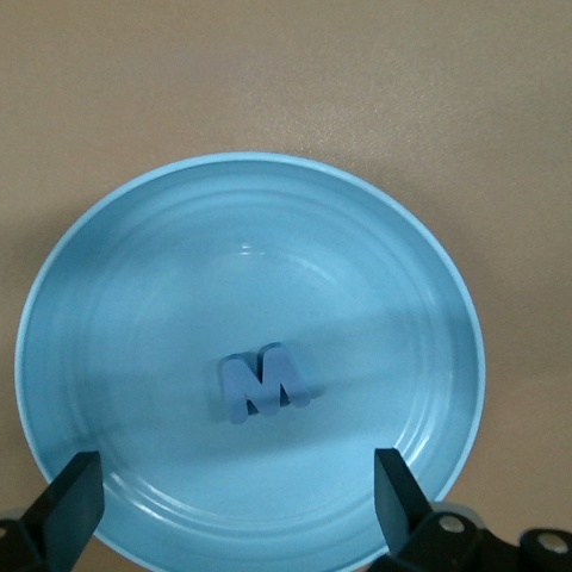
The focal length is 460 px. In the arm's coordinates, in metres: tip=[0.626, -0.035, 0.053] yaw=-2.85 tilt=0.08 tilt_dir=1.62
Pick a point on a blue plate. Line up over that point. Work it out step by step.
Blue plate: pixel (221, 256)
Going straight down, the gripper lands at: (246, 402)
Error right in the picture ≈ -0.010 m
Error up in the picture ≈ 0.065 m
Picture right, in the arm's axes = (cos(yaw), sin(yaw)) = (cos(-2.85), sin(-2.85)) = (-0.958, -0.287)
Picture up, in the arm's axes = (-sin(yaw), cos(yaw)) = (0.287, -0.958)
Move = error right × picture right + error up × picture up = -0.010 × (-0.958, -0.287) + 0.065 × (0.287, -0.958) = (0.028, -0.059) m
Target = tip + move = (0.626, -0.035) + (0.028, -0.059) = (0.654, -0.094) m
Distance to move = √(0.028² + (-0.059)²) = 0.065 m
Lined up before moving (within 0.02 m)? 0.065 ≥ 0.02, so no
